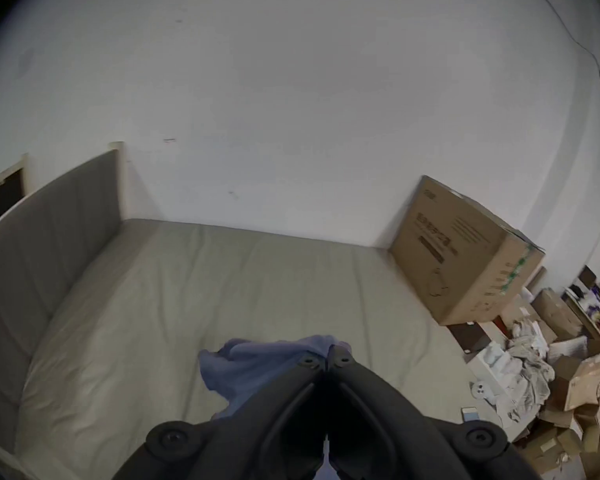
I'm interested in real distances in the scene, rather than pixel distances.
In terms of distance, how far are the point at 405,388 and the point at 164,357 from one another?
68.1 centimetres

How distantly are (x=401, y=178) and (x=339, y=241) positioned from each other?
18.88 inches

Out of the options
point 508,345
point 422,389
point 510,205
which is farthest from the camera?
point 510,205

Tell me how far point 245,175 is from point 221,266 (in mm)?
419

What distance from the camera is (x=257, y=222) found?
109.5 cm

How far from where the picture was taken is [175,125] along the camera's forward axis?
79.5cm

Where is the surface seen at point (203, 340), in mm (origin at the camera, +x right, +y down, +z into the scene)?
(-268, 267, 536)

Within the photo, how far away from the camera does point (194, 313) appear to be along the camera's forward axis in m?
0.60

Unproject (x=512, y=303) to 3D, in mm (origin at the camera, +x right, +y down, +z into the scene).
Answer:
(1404, 404, 979)

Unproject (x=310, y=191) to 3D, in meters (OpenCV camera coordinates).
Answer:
(0.047, -0.230, 1.044)

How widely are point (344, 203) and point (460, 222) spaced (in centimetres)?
56.3

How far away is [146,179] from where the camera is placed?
888 millimetres

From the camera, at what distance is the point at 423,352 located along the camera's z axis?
64.6cm

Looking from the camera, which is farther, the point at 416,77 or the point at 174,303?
the point at 416,77

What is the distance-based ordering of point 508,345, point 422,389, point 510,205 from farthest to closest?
point 510,205 → point 508,345 → point 422,389

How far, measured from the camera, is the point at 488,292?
0.70m

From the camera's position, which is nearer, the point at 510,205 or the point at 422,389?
the point at 422,389

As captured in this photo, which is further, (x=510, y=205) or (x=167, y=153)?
(x=510, y=205)

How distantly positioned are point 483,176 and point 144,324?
1816 mm

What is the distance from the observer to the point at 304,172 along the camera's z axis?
3.258ft

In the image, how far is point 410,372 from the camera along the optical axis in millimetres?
563

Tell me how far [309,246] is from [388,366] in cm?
66.5

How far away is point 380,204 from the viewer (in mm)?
1127
